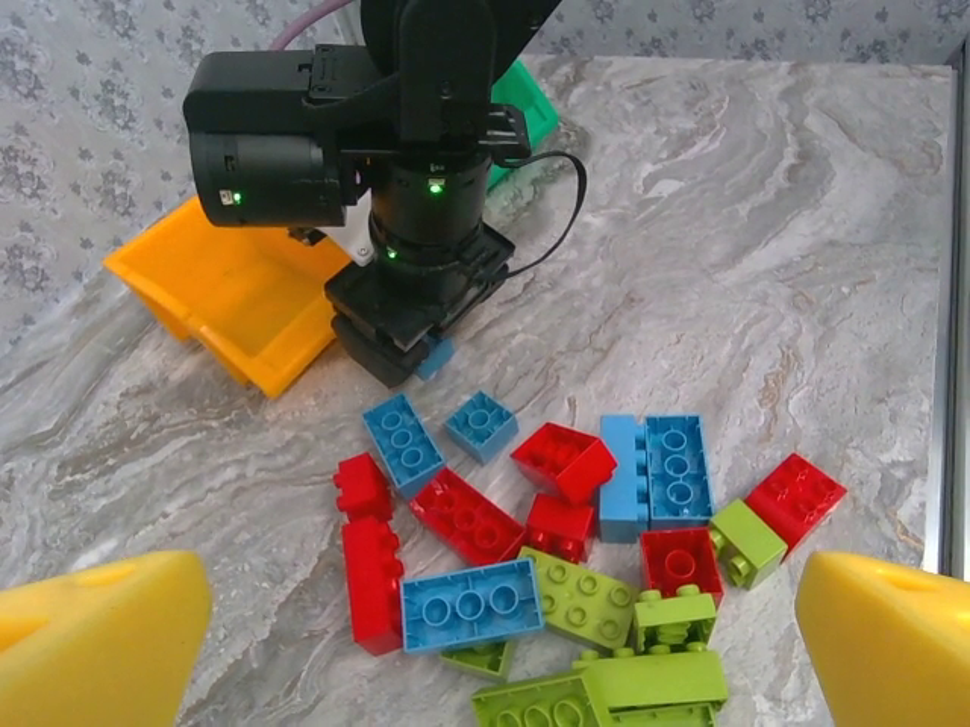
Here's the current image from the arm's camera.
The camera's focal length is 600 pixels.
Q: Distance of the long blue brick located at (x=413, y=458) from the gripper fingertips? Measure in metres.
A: It measures 0.275 metres.
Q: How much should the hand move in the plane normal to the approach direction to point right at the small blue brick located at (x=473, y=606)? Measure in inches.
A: Move the gripper 0.5 inches to the left and 5.9 inches down.
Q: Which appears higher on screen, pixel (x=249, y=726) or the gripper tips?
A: In the image, the gripper tips appear higher than pixel (x=249, y=726).
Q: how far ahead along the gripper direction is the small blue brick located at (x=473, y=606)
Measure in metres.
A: 0.132 metres forward.
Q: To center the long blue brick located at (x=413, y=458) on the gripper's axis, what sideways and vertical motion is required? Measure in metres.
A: Aligning the claw with the long blue brick located at (x=413, y=458) in the gripper frame takes 0.052 metres to the left and 0.136 metres down.
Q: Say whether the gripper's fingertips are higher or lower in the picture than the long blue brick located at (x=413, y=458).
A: In the picture, the gripper's fingertips appear lower than the long blue brick located at (x=413, y=458).
